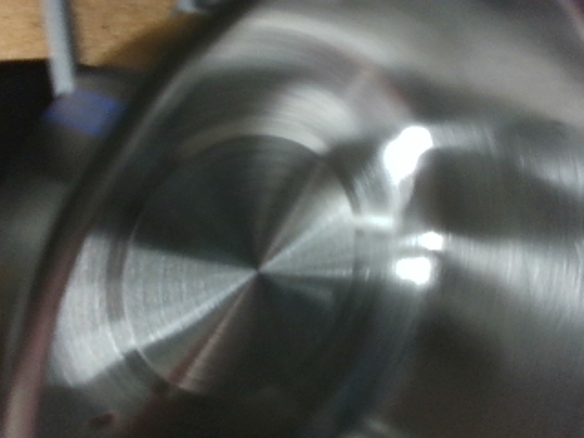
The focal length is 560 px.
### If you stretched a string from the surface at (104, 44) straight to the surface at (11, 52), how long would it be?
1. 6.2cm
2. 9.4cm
1

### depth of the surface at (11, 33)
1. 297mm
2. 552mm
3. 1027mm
1

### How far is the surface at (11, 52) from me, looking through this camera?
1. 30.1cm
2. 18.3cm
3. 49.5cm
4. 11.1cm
1

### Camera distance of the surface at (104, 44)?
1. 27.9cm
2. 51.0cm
1

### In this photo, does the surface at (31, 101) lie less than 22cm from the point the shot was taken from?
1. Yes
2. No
1

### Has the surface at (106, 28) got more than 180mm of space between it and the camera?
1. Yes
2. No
1

